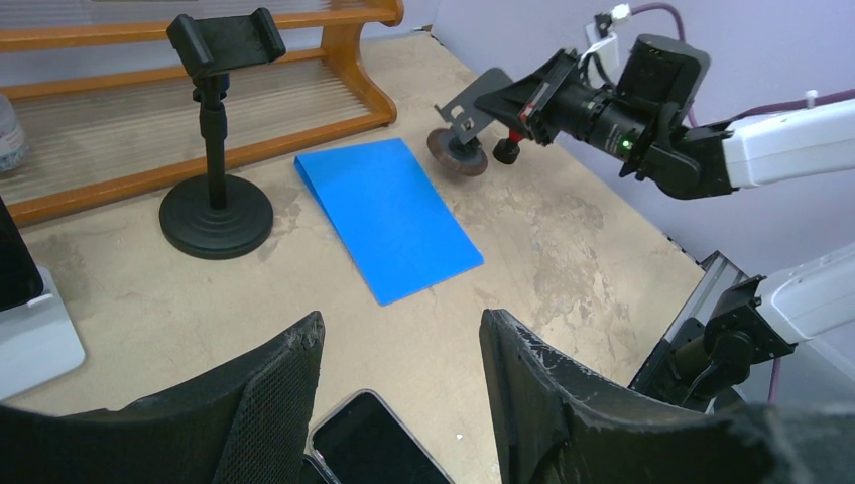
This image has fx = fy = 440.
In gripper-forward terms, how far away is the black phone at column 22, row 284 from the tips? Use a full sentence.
The remaining forward travel before the fingers are even with the black phone at column 22, row 284 is 110 mm.
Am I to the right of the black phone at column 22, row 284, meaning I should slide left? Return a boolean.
true
